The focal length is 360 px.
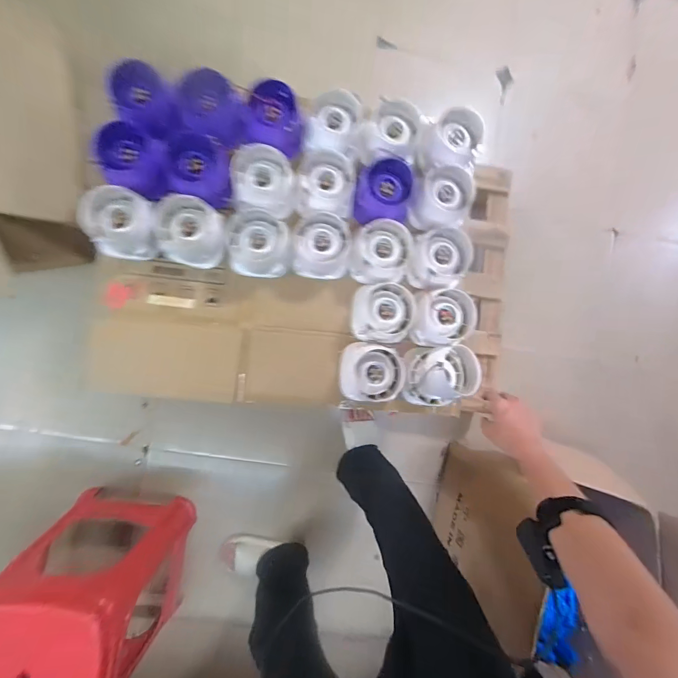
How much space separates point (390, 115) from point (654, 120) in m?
1.258

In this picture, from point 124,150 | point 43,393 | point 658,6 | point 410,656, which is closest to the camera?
point 410,656

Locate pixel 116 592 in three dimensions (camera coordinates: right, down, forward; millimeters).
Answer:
(-477, 539, 783)

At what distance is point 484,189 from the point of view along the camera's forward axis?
114.8 cm

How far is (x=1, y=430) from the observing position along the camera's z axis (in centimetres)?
108.0

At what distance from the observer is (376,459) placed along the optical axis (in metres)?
1.062

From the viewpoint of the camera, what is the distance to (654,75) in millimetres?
1352

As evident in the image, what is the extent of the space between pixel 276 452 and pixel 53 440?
0.694m

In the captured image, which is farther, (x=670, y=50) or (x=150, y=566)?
(x=670, y=50)

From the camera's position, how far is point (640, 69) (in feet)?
4.438

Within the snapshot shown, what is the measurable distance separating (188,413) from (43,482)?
522 mm

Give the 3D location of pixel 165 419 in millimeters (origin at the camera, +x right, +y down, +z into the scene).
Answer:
(-536, 246, 1122)

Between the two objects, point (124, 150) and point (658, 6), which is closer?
point (124, 150)

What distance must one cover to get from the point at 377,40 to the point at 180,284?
111.9 centimetres

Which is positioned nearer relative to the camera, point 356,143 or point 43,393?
point 356,143

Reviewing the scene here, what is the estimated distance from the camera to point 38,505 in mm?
1155

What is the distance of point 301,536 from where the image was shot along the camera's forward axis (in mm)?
1128

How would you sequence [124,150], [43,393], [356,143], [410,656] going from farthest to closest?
[43,393], [356,143], [124,150], [410,656]

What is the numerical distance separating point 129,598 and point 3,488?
68.1 cm

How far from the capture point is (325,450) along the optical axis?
1181mm

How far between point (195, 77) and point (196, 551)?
4.143 ft

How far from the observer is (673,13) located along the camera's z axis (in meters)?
1.328

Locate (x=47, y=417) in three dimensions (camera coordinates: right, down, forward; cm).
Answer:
(-91.1, 24.2, 113.2)
